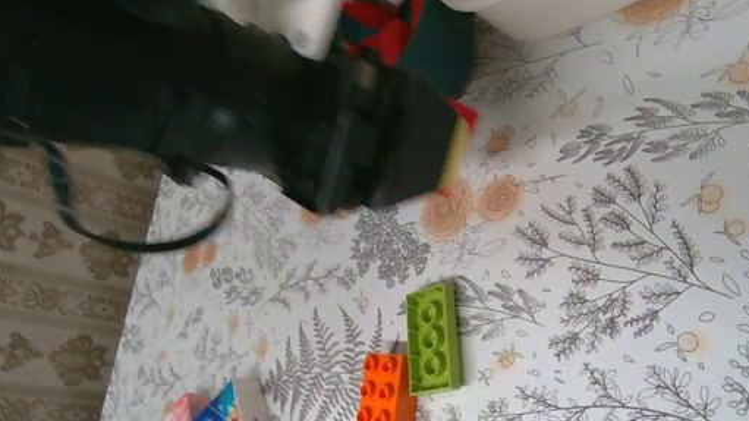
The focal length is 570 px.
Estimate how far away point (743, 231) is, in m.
0.25
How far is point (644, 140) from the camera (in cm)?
29.3
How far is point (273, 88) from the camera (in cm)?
21.0
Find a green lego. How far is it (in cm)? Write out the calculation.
Location: (430, 305)
Edge pixels: (428, 288), (436, 391)
Span in pixels = sqrt((436 - 428)^2 + (391 - 288)^2) = 103 px
Real span: about 6.4 cm
Depth = focal length * real span / span in pixels = 570 * 6.4 / 103 = 35.4 cm
